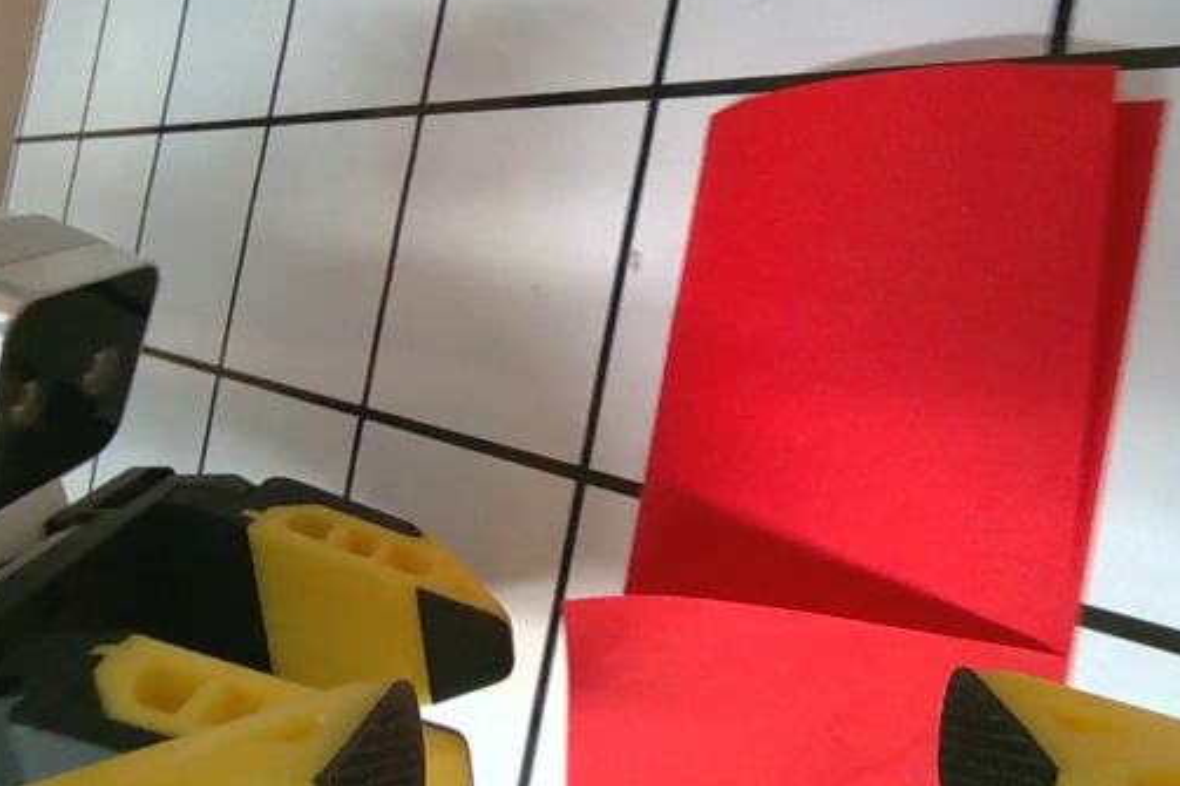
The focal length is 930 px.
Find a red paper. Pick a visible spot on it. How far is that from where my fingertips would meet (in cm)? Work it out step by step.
Where the fingertips would meet: at (681, 727), depth ≈ 9.3 cm
Red paper: at (887, 385), depth ≈ 18.9 cm
Ahead = object depth - fingertip depth = 18.9 - 9.3 = 9.6 cm
Right of the fingertips ≈ 4.4 cm
Down from the fingertips ≈ -3.4 cm
Distance = sqrt(ahead^2 + right^2 + down^2) = sqrt(9.6^2 + 4.4^2 + (-3.4)^2) = 11.1 cm
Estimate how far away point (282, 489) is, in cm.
21.6
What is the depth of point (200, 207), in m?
0.389
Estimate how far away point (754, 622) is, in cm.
20.0
